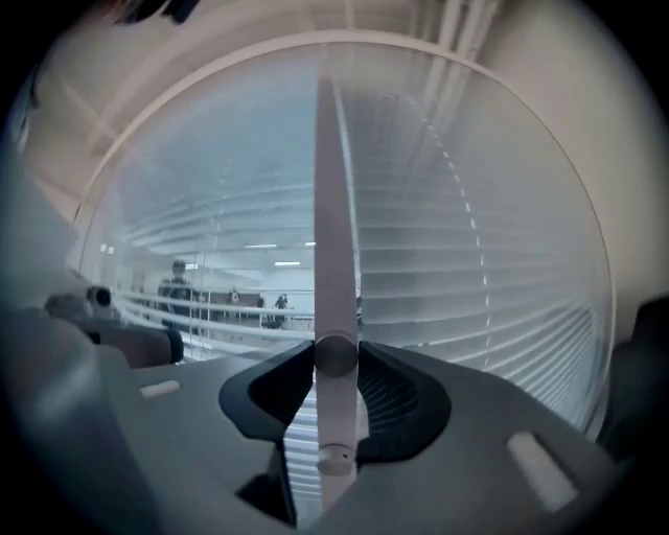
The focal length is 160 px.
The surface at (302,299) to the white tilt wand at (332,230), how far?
around 7.9 cm
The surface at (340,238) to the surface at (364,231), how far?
around 5.2 cm
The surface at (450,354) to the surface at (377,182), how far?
around 20.9 cm
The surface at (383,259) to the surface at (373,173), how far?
around 10.9 cm
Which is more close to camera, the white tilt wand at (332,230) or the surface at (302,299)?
the white tilt wand at (332,230)
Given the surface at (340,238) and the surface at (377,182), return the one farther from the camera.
the surface at (377,182)
